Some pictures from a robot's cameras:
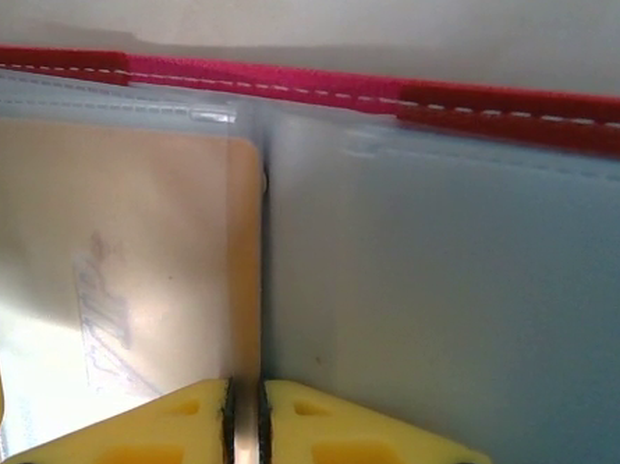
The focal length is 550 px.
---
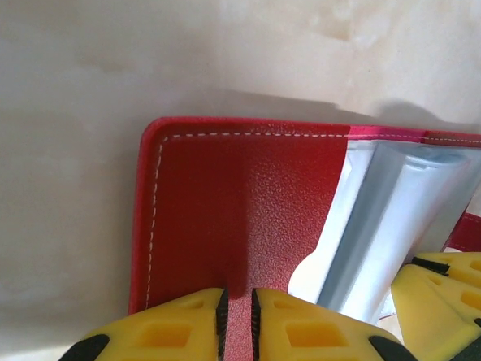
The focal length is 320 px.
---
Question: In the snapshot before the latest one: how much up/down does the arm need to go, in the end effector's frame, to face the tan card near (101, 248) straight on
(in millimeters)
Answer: up by 23 millimetres

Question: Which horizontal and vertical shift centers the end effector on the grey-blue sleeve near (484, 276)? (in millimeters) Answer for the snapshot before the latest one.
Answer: right by 30 millimetres / up by 32 millimetres

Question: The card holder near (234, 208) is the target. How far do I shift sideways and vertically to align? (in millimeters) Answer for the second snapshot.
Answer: left by 1 millimetre / up by 31 millimetres

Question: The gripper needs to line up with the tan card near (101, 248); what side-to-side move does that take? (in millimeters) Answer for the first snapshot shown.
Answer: left by 26 millimetres

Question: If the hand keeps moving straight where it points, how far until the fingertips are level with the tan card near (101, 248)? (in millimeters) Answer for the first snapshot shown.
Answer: 14 millimetres

